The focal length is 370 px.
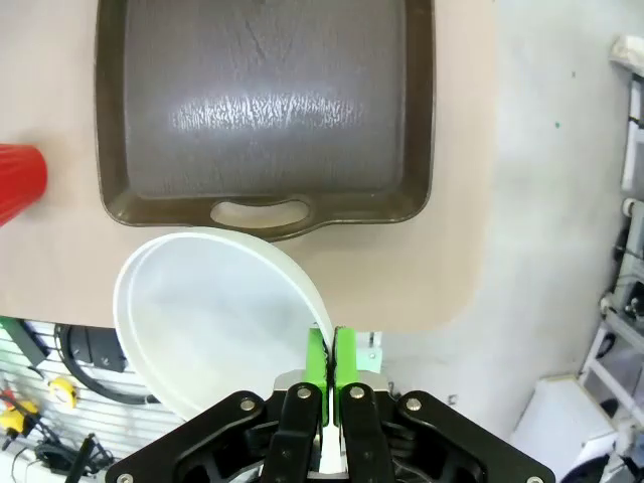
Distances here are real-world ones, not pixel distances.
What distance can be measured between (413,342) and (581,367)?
1.099 metres

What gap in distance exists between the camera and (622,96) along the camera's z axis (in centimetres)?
111.6

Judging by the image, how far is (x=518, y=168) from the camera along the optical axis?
122.3 centimetres

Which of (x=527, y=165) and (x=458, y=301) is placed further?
(x=527, y=165)

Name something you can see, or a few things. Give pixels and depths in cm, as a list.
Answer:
- grey-blue bowl (211,313): 17.3 cm
- red cup (17,184): 24.6 cm

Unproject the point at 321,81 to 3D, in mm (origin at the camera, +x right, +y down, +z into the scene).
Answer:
(-5, -140, 283)

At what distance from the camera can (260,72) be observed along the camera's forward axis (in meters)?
0.277

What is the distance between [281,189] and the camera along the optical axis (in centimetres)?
31.3

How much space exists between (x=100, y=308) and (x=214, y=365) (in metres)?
0.253

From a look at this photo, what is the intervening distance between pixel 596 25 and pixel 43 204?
183.2cm

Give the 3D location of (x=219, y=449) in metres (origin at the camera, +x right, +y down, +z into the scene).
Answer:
(-0.029, 0.054, 0.086)

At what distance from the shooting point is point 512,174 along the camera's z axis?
4.036 ft

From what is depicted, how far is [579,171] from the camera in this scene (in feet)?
4.047

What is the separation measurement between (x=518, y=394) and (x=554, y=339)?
36.1cm

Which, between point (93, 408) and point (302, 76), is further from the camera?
point (93, 408)

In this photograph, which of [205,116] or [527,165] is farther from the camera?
[527,165]

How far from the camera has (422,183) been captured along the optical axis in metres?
0.298

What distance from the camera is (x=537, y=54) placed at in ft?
3.517
